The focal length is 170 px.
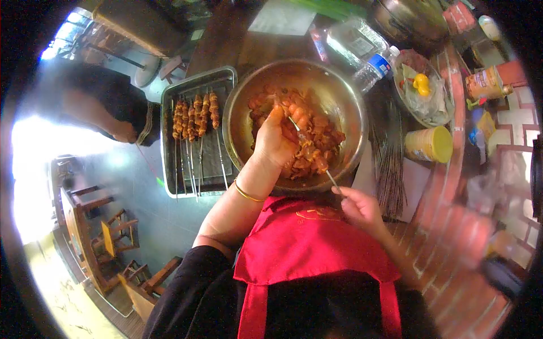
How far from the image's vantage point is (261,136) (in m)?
0.312

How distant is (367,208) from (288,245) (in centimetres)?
16.6

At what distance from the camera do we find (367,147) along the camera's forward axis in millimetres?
472

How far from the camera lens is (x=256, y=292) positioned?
15.8 cm

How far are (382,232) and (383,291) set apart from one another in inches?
5.65

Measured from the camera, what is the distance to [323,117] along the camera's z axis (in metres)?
0.470

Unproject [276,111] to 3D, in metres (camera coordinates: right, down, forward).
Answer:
(-0.007, -0.127, 0.316)

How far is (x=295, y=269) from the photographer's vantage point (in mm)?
178

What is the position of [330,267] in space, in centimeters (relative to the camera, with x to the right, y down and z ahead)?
(5.6, 9.8, 16.9)

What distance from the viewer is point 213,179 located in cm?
53.9

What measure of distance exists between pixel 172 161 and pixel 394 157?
72.7 centimetres

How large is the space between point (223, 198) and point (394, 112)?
0.562 metres

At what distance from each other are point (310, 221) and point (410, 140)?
427 millimetres

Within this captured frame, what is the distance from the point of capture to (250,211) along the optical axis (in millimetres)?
307

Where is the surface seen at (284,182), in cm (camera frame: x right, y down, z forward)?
(1.2, 1.1, 46.3)

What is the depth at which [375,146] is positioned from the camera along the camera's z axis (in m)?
0.471

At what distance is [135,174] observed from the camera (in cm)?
133.1
